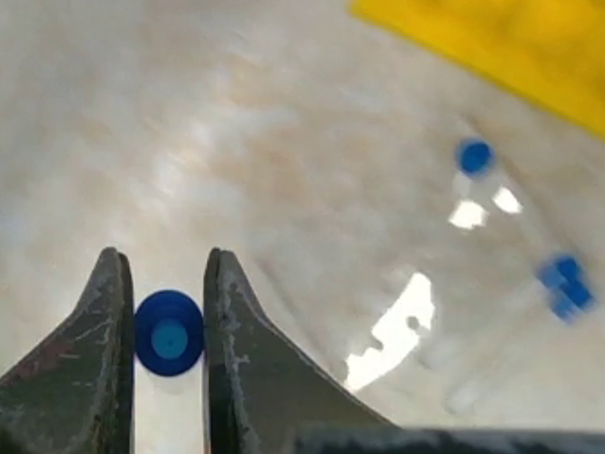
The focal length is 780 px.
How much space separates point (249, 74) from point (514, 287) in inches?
6.59

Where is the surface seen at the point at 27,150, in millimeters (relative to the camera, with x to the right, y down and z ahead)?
(-163, -45, 445)

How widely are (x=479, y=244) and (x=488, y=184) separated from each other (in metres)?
0.03

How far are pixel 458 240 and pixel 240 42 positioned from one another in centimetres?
15.1

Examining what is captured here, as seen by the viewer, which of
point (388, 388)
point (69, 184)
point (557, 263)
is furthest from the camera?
point (69, 184)

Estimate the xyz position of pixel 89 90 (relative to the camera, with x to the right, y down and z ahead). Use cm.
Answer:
(-12.3, -7.8, 43.3)

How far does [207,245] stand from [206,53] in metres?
0.10

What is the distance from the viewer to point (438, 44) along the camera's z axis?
0.37m

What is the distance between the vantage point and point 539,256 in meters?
0.37

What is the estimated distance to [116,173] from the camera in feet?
1.41

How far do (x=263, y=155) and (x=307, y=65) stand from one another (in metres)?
0.05

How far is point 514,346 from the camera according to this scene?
378 millimetres

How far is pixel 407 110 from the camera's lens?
38.8cm

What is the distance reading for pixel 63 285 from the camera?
44.0 cm

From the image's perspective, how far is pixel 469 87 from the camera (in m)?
0.38

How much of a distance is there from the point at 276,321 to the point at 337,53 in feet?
0.46

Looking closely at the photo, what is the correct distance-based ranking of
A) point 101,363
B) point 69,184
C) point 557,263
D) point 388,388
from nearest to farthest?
point 101,363
point 557,263
point 388,388
point 69,184

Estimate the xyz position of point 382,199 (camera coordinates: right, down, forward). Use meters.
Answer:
(0.038, -0.014, 0.392)

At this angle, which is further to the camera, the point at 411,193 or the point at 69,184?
the point at 69,184

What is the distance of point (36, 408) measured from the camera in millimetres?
77

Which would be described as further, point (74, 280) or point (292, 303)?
point (74, 280)

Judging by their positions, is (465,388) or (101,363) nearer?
(101,363)

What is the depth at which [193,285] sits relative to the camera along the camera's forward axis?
122mm
